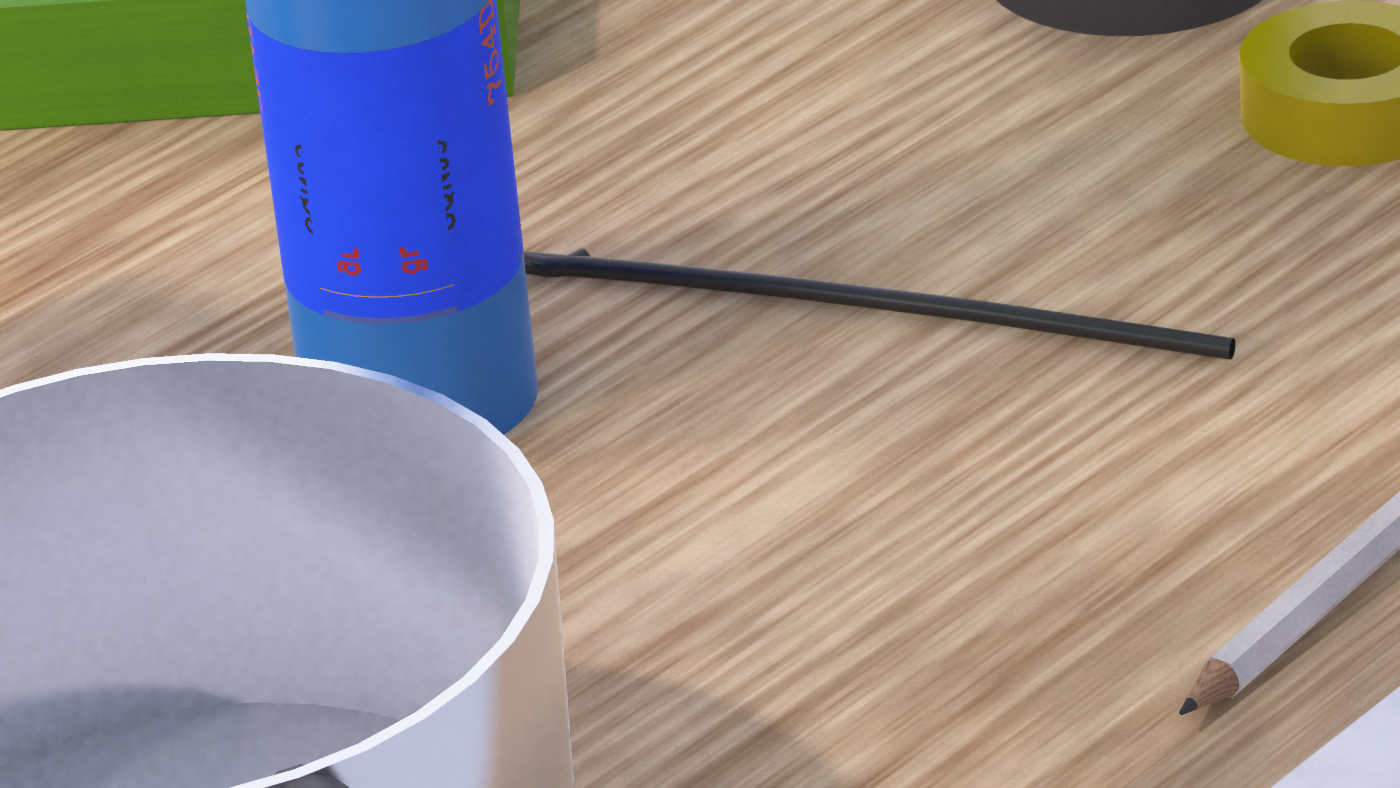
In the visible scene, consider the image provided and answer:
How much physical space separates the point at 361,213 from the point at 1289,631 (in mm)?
246

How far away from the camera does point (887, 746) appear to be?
1121 millimetres

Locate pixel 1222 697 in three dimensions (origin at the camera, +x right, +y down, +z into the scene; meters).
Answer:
(0.117, 0.068, 1.120)

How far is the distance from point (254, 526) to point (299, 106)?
0.394 feet

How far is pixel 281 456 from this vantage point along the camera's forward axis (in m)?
1.111

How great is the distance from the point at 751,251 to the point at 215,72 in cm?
17.6

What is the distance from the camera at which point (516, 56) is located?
1.415 m

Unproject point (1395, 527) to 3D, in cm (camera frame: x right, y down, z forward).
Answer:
(16.2, 3.1, 116.3)

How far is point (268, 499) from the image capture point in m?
1.117

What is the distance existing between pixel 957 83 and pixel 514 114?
12.3cm

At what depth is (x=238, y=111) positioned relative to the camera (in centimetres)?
139.6

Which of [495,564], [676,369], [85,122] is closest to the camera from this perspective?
[495,564]

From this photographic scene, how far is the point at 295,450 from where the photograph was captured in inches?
43.65

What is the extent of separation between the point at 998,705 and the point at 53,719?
0.706ft

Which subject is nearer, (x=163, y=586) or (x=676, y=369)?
(x=163, y=586)

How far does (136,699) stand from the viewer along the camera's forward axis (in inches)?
45.01

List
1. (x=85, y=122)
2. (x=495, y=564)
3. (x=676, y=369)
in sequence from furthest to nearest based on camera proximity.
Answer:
1. (x=85, y=122)
2. (x=676, y=369)
3. (x=495, y=564)

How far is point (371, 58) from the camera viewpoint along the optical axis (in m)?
1.177

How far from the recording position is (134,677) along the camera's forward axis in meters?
1.140

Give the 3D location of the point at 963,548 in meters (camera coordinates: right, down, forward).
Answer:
(0.063, 0.037, 1.186)

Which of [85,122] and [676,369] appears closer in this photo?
[676,369]

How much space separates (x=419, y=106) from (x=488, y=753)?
0.235 metres

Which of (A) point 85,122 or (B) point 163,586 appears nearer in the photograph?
(B) point 163,586
